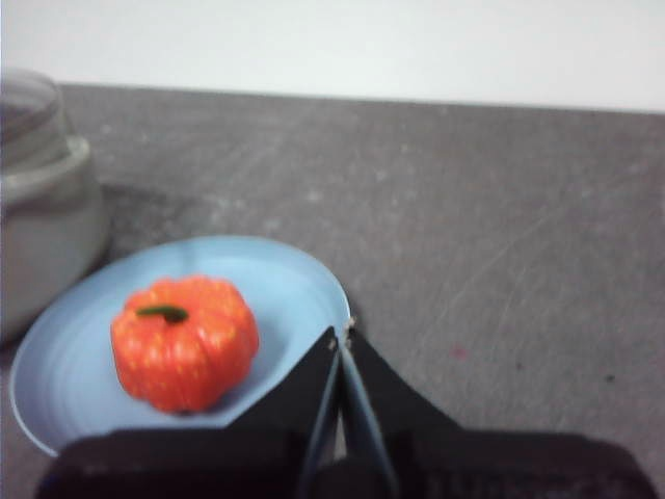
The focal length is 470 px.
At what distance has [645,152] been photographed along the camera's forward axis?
55.2 cm

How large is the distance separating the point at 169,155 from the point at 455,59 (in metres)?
0.433

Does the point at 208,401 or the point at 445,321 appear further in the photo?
the point at 445,321

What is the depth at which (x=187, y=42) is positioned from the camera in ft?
2.554

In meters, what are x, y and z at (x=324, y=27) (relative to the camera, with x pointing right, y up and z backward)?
(-0.025, 0.337, -0.718)

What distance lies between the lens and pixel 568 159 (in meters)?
0.541

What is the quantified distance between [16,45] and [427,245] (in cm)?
88.4

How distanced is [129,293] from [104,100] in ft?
1.824

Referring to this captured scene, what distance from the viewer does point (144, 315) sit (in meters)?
0.241

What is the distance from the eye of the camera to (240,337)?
0.260m

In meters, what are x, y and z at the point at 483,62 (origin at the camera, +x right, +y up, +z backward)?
(0.210, 0.273, -0.693)

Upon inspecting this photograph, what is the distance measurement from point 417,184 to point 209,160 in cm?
25.2

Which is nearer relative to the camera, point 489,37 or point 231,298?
point 231,298

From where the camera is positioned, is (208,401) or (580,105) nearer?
(208,401)

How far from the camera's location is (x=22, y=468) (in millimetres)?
246

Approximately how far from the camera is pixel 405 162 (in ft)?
1.800

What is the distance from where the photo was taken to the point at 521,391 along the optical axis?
0.281 metres

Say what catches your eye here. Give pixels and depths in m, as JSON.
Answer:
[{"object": "blue plate", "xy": [286, 286], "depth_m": 0.354}, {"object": "pumpkin", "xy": [185, 342], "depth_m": 0.245}]
